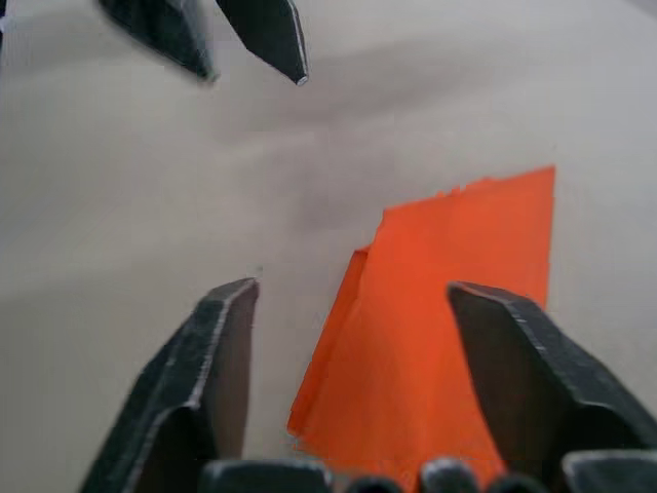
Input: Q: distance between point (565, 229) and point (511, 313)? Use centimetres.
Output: About 9.5 centimetres.
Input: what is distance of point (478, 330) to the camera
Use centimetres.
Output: About 8.7 centimetres.
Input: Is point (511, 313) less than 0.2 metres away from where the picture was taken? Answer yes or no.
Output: Yes.
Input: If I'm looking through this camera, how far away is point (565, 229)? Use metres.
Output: About 0.150 metres.
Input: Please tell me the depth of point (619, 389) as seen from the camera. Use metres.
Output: About 0.061 metres.
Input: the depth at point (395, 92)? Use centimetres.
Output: About 20.4 centimetres.
